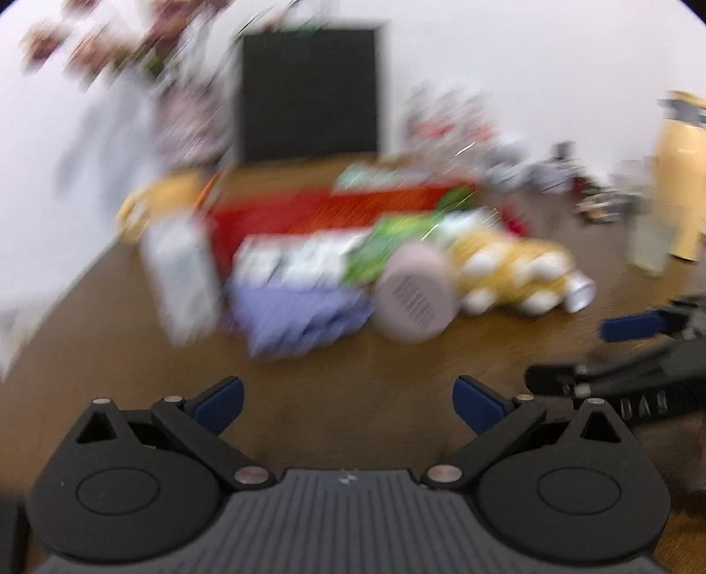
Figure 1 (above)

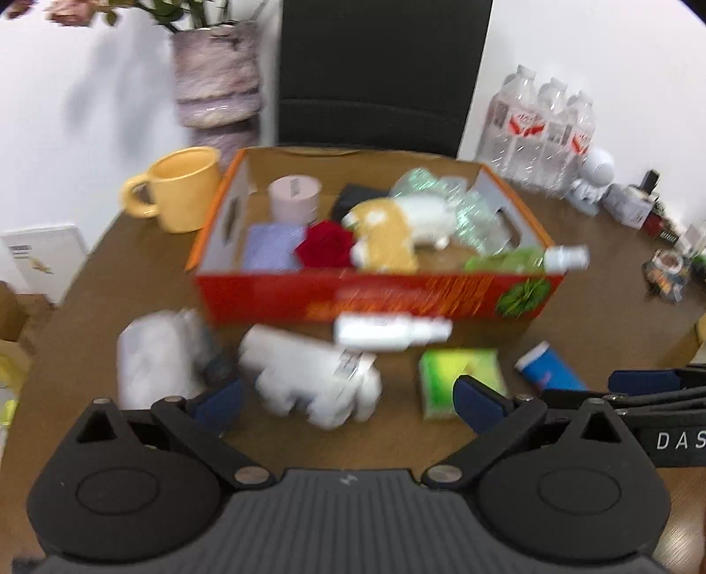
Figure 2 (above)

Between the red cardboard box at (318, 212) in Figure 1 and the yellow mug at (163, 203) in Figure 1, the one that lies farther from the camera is the yellow mug.
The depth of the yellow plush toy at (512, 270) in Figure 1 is 8.9 inches.
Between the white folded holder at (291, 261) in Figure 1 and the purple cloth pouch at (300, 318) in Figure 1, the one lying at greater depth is the white folded holder.
